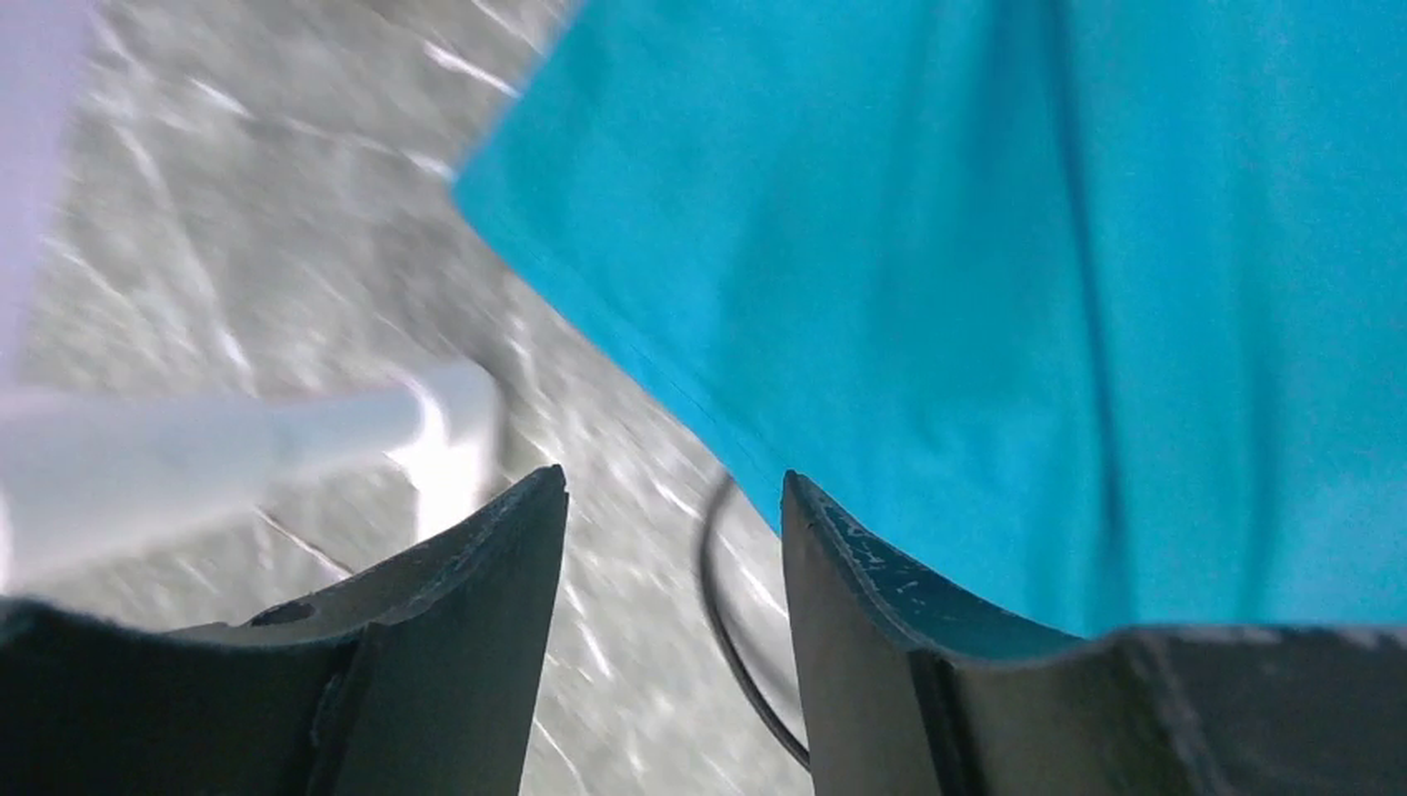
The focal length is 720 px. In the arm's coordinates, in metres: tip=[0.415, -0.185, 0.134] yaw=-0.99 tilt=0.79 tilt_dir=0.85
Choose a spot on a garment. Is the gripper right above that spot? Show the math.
Garment: at (974, 244)
Spot straight below the gripper: (768, 410)
Offset right in the image ≈ 0.068 m
Offset up in the image ≈ 0.057 m
Image right, in the arm's axes = (cos(yaw), sin(yaw)) = (cos(-0.99), sin(-0.99)) = (0.549, -0.836)
Image up, in the arm's axes = (-sin(yaw), cos(yaw)) = (0.836, 0.549)
Move = offset right * image right + offset up * image up = 0.068 * (0.549, -0.836) + 0.057 * (0.836, 0.549) = (0.085, -0.026) m
New position = tip + move = (0.415, -0.185) + (0.085, -0.026) = (0.500, -0.211) m
Length of the move = sqrt(0.085^2 + (-0.026)^2) = 0.089 m
Lined up (within 0.02 m)? 0.089 >= 0.02, so no
